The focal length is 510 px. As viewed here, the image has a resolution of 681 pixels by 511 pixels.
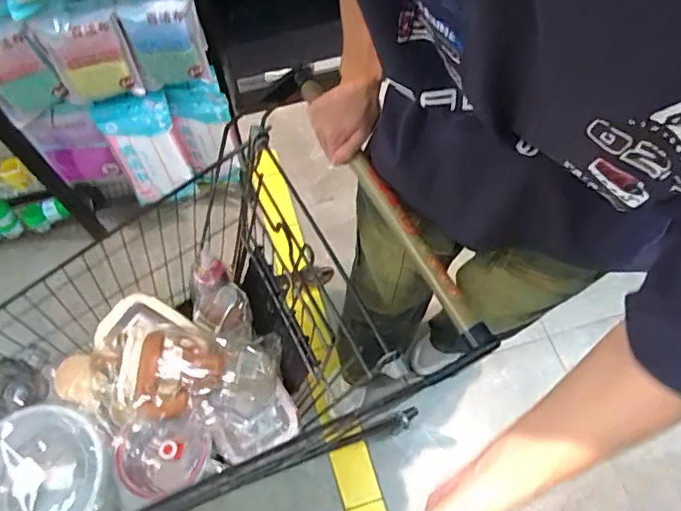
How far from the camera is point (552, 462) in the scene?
0.402m

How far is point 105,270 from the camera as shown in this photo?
31.78 inches

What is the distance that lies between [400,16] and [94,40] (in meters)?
0.847

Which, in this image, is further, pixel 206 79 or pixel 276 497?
pixel 276 497

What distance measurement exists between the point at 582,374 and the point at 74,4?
1.021 metres

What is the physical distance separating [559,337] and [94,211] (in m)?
1.486

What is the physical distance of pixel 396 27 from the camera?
1.336 ft

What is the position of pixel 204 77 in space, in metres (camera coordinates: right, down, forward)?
(-0.316, -0.415, 1.149)

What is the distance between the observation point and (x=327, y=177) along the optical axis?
68.59 inches

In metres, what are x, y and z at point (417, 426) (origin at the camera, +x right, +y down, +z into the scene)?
(0.209, 0.468, 1.431)

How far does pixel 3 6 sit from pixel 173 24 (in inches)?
12.00

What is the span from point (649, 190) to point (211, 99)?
3.696 ft

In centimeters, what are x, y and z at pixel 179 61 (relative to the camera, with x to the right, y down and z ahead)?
(-35.8, -43.1, 109.4)

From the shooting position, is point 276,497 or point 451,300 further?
point 276,497

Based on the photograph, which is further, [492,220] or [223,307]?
[223,307]

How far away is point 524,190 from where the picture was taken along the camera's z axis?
517 millimetres

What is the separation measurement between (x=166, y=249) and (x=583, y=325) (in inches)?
48.40

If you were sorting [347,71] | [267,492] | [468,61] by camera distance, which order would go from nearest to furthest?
[468,61] → [347,71] → [267,492]

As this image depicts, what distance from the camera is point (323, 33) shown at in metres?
2.053

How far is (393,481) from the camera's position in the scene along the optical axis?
1.360 meters

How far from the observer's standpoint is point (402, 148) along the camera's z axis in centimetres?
58.3

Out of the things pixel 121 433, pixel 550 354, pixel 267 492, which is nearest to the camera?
pixel 121 433

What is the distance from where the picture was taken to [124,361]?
746mm
